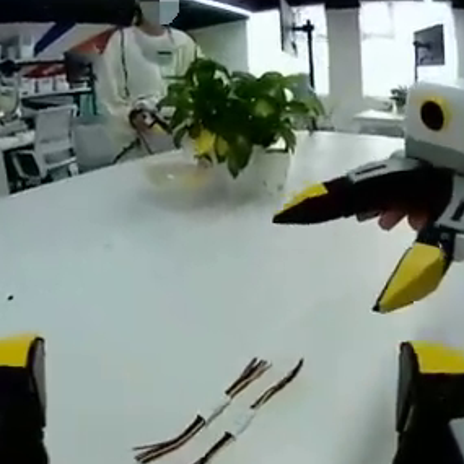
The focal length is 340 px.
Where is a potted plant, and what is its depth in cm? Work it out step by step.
Position in the image: (240, 118)
Opposite edges: (174, 80), (296, 146)
Apparent size = √((296 − 174)² + (146 − 80)²) = 139 px
True size ≈ 32.8 cm
Distance from the camera = focal length × true size ÷ apparent size = 340 × 32.8 ÷ 139 = 80.2 cm
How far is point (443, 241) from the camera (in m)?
0.170
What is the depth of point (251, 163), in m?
0.771
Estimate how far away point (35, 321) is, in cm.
36.4
